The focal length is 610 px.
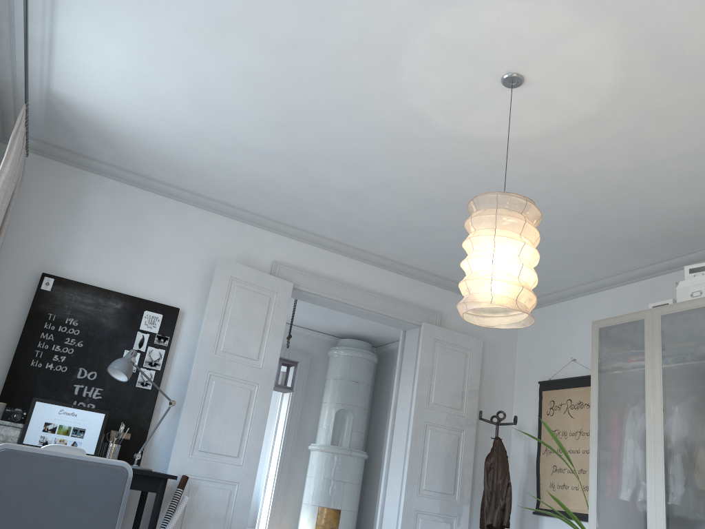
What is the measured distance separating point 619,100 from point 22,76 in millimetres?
3343

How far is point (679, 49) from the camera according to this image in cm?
266

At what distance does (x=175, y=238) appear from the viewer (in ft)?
15.4

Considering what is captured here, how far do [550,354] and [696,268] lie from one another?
1874mm

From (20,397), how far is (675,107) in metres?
4.17

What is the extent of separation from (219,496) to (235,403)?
0.65 meters

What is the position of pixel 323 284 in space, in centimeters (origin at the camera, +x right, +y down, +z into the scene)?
(-24, 7, 515)

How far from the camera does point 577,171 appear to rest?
145 inches

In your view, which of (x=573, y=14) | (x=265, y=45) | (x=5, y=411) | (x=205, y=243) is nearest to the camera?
(x=573, y=14)

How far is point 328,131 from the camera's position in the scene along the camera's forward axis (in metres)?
3.67

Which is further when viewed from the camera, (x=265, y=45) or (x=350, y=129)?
(x=350, y=129)

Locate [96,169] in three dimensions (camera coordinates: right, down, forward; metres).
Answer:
(-1.89, -0.79, 4.50)

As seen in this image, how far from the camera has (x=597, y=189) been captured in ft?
12.6

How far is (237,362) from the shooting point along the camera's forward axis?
4.56 meters

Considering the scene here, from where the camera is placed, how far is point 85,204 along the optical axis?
4455 millimetres

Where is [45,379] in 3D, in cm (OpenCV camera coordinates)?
(-202, 68, 402)

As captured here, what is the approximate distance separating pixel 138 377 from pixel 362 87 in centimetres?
253

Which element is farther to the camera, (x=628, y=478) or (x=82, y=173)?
(x=628, y=478)

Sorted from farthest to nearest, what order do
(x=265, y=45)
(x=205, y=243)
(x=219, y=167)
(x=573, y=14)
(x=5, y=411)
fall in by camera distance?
(x=205, y=243) → (x=219, y=167) → (x=5, y=411) → (x=265, y=45) → (x=573, y=14)

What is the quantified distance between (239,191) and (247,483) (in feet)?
7.05

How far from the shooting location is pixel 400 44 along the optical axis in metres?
2.88

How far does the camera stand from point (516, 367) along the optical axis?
593cm

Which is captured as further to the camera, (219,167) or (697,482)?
(697,482)
